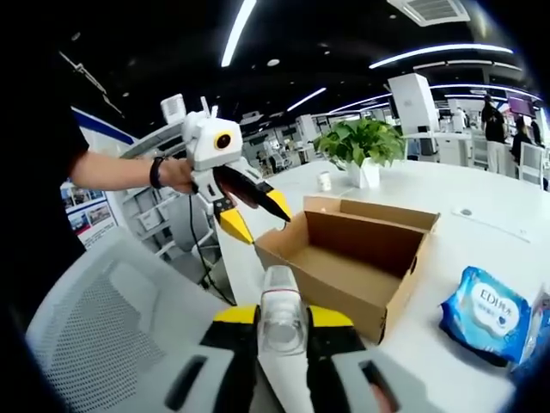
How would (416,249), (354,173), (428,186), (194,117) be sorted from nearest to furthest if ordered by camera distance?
(194,117) < (416,249) < (428,186) < (354,173)

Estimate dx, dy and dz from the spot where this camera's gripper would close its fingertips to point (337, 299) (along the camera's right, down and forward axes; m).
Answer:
(0.058, 0.044, 0.080)

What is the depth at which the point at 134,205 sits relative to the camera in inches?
73.08

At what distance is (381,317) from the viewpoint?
0.15 metres

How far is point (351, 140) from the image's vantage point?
0.60 metres

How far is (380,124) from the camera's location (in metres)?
0.57

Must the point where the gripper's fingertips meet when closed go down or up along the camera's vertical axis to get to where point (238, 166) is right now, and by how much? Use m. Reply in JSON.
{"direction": "up", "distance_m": 0.138}

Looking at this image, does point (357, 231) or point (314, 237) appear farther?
point (314, 237)

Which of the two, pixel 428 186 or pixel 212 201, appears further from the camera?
pixel 428 186

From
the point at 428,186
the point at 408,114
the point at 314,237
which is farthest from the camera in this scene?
the point at 408,114

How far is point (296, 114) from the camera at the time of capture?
5.33 metres

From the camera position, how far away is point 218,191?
0.748 ft

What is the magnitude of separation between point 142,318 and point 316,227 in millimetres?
391

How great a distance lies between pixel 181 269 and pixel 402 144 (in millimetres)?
1772

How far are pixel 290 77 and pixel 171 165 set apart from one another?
14.881ft

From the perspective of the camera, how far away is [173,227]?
1.38 meters

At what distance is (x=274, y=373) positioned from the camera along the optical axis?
0.607 ft

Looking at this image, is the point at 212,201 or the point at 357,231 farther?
the point at 357,231

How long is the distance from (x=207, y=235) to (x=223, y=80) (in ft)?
10.56

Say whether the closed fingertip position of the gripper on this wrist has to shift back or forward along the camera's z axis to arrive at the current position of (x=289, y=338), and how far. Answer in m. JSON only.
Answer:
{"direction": "back", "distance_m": 0.048}

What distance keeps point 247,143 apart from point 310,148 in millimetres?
2087

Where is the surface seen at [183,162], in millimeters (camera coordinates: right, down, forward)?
(-157, -94, 245)

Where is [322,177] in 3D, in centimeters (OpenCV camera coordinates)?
(18.2, -20.0, 80.0)

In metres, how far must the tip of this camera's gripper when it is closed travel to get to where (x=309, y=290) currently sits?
0.14

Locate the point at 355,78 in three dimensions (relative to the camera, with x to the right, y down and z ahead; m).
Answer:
(2.068, -4.075, 3.674)

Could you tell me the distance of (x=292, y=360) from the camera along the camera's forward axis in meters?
0.20

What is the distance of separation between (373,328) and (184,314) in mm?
261
